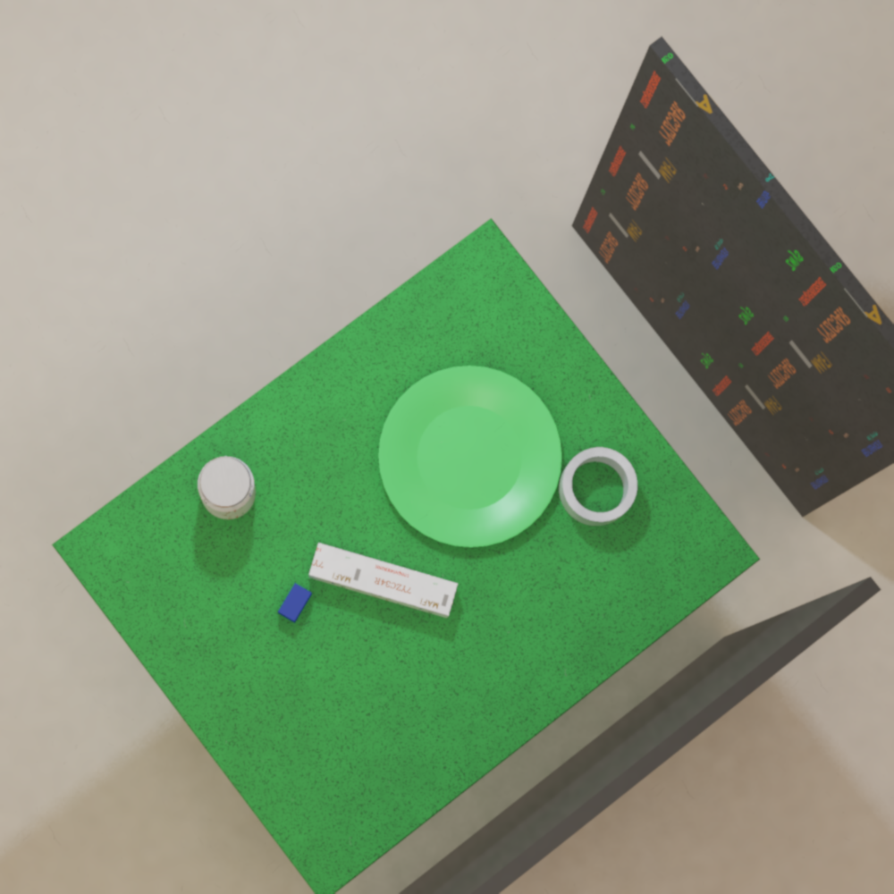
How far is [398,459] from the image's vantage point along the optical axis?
120.11 inches

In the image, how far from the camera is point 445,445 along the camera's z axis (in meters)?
3.065

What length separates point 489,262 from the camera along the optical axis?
3.112 metres

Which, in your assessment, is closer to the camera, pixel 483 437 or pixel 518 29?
pixel 483 437

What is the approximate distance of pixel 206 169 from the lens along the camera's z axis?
3756 millimetres

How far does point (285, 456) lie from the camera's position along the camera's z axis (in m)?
3.056

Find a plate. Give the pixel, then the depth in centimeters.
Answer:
[469,456], 306.5 centimeters

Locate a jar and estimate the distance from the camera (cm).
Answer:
[226,487], 294.0 cm

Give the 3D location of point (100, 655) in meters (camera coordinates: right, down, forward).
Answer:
(-0.550, 0.332, 3.624)

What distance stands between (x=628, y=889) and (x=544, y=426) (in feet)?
3.031

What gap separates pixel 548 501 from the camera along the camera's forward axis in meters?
3.047

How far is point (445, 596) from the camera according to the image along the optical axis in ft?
9.844

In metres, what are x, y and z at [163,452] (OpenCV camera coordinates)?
(-0.458, 0.009, 3.680)

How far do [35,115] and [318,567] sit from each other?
3.776 feet

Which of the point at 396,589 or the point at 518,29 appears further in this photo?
the point at 518,29

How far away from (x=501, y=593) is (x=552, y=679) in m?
0.134

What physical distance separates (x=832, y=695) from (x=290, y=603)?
108.6 centimetres

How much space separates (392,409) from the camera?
305.4 cm
